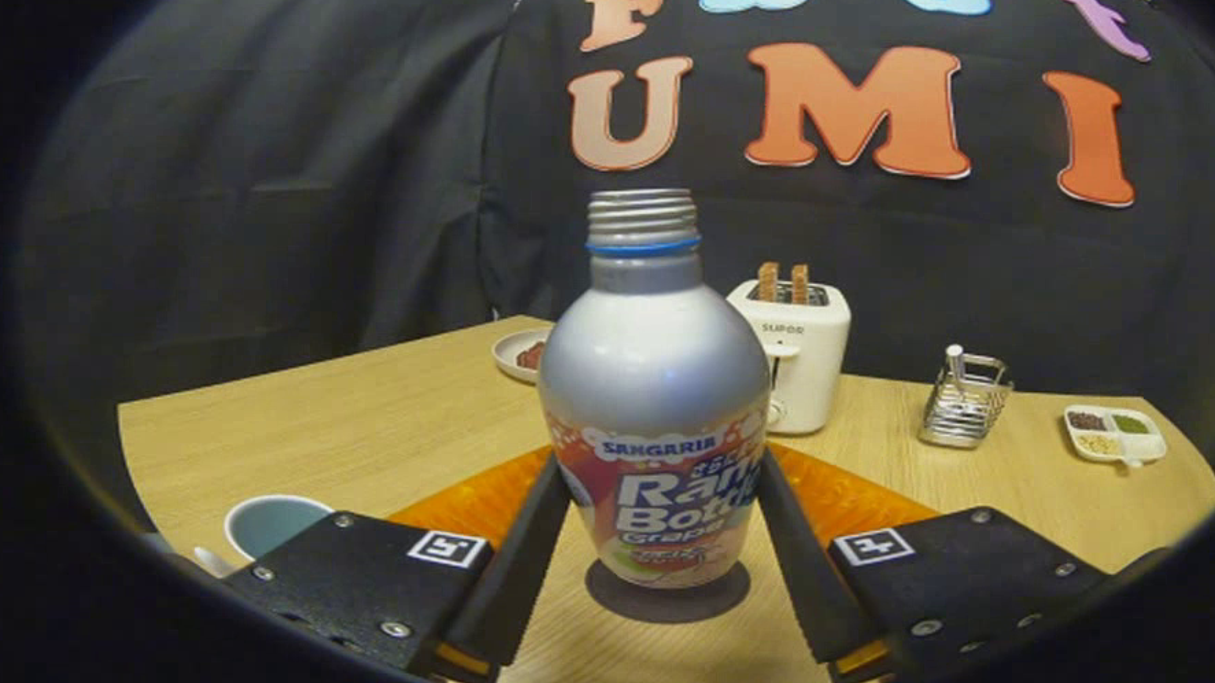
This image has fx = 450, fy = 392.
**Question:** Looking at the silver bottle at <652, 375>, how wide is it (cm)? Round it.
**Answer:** 6 centimetres

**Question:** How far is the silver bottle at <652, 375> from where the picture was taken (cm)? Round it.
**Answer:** 10 centimetres

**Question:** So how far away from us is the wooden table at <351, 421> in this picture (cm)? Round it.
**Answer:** 42 centimetres

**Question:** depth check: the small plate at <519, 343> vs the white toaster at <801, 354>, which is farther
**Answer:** the small plate

